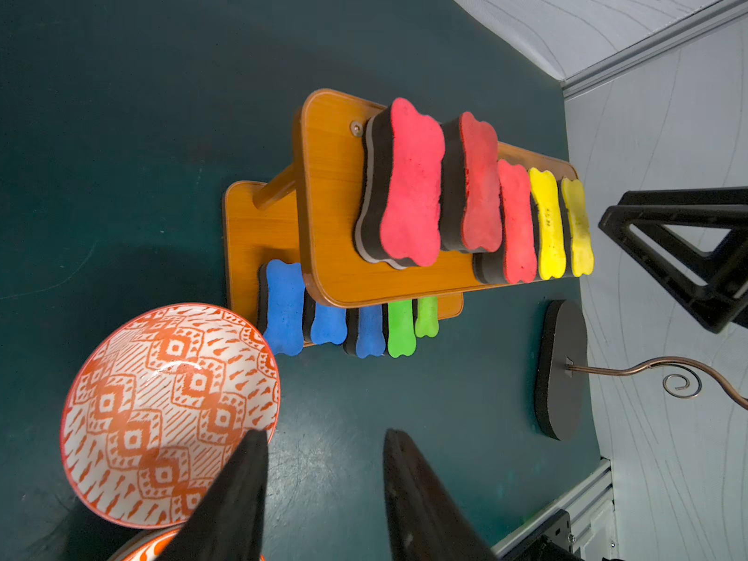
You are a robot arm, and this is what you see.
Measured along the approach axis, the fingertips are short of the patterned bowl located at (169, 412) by 4 in.
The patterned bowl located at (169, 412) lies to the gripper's left.
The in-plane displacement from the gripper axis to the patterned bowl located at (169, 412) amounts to 4 in left and 4 in down.
